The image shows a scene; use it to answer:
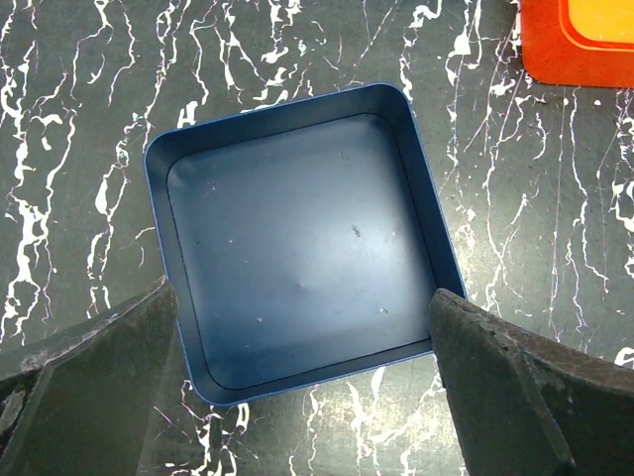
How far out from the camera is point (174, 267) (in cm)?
29.7

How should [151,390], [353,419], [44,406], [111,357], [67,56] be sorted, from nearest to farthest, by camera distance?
[44,406], [111,357], [151,390], [353,419], [67,56]

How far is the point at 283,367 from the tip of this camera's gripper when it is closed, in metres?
0.19

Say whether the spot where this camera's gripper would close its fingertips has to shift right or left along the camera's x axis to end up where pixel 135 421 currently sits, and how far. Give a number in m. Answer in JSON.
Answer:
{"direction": "left", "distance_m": 0.043}

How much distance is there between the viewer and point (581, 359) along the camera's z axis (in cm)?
8.6

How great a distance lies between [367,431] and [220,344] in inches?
5.02

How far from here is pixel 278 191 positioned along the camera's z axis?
33.6 cm

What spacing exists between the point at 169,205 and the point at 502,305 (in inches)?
10.59

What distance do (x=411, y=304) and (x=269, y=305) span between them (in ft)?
0.35

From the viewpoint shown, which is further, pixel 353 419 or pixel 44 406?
pixel 353 419

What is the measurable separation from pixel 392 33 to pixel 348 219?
164 mm

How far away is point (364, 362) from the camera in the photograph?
30.9cm

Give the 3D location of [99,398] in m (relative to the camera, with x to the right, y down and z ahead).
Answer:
(-0.049, 0.036, 0.094)

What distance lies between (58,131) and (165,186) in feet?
0.33

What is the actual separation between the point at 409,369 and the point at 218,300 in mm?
154

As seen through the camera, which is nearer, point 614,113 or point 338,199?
point 338,199

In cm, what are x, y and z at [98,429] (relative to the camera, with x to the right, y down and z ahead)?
(-4.9, 4.3, 9.4)

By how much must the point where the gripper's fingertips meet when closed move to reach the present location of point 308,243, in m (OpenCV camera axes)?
(0.000, -0.015, 0.183)

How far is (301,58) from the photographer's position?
1.160 ft

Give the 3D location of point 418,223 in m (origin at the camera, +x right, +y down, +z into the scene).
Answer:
(0.079, -0.011, 0.337)

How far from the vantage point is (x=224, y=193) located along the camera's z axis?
33.4 cm

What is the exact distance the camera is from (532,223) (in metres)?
0.34

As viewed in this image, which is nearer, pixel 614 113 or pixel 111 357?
pixel 111 357

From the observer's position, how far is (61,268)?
1.061ft

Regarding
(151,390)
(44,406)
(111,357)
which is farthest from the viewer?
(151,390)

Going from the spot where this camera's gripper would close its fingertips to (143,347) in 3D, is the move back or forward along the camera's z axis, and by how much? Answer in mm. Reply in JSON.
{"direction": "back", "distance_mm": 30}

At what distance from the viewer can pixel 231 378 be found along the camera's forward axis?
31.6cm
